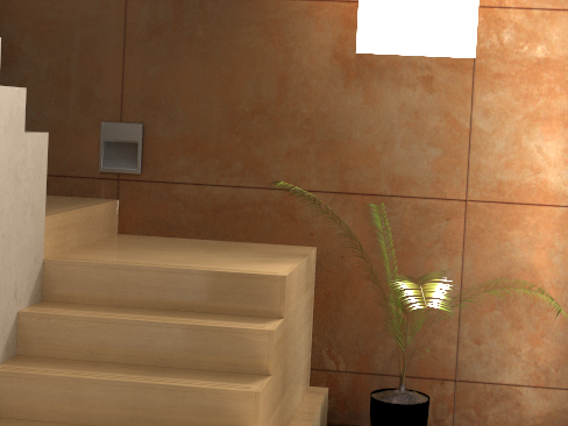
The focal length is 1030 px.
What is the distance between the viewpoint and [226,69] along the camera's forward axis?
208 inches

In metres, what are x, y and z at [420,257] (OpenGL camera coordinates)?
(0.69, -0.23, -5.22)

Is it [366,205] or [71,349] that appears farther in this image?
[366,205]

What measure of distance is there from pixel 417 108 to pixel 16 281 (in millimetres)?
2134

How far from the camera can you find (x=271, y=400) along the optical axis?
414 cm

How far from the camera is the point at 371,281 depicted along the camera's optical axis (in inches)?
207

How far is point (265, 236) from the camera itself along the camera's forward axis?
17.5ft

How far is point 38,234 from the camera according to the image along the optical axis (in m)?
4.40

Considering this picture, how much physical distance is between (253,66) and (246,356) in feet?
5.74

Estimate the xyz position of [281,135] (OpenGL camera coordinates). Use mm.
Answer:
(-14, 397, -5278)

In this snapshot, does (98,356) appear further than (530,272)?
No

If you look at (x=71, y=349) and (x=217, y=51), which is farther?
(x=217, y=51)

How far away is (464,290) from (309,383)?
3.06 ft

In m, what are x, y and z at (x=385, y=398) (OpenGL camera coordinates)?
(0.48, -0.88, -4.92)

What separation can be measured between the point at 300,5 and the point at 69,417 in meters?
2.37

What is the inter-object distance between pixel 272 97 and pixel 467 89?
0.99m

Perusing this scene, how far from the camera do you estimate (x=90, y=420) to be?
397 cm

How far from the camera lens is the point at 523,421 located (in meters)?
5.21

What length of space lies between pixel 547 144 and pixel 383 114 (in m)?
0.83

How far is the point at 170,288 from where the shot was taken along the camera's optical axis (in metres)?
4.40

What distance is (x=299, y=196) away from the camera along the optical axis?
496 cm
